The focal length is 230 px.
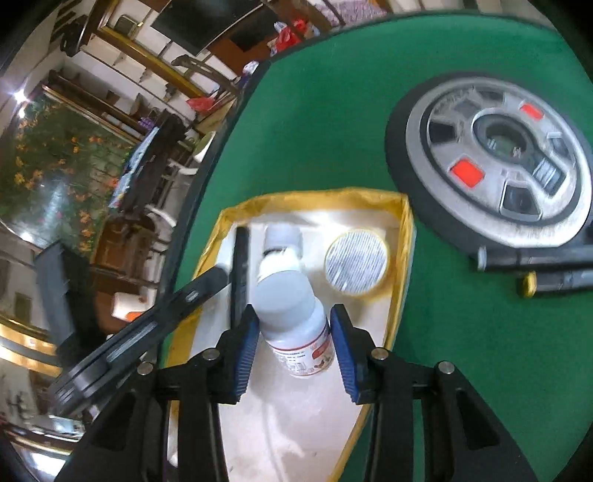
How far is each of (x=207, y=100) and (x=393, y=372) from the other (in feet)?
9.085

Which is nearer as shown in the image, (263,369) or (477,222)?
(477,222)

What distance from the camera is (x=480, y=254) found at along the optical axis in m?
0.105

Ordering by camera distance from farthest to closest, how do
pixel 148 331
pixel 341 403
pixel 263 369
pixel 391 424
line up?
pixel 263 369 → pixel 341 403 → pixel 148 331 → pixel 391 424

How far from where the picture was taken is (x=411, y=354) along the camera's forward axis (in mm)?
116

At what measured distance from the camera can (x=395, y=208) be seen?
0.403 feet

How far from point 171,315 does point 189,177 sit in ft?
8.455

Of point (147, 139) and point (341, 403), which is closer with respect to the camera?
point (341, 403)

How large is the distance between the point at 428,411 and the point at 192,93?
9.880 ft

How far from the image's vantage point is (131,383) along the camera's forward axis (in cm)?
5.2

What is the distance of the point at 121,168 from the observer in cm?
215.2

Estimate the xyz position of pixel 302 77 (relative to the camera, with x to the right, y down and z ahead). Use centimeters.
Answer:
(1.3, -29.7, 31.2)

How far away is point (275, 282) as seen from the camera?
0.377 feet

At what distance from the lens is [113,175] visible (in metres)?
2.068

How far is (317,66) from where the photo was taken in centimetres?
30.0

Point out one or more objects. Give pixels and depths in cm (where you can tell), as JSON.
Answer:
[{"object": "white pill bottle", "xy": [296, 326], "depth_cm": 10.2}, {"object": "marker", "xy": [239, 274], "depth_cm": 20.0}, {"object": "tin", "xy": [355, 263]}]

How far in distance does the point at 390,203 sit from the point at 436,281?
0.191ft

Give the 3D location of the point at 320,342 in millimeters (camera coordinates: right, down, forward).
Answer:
(13, 49, 112)
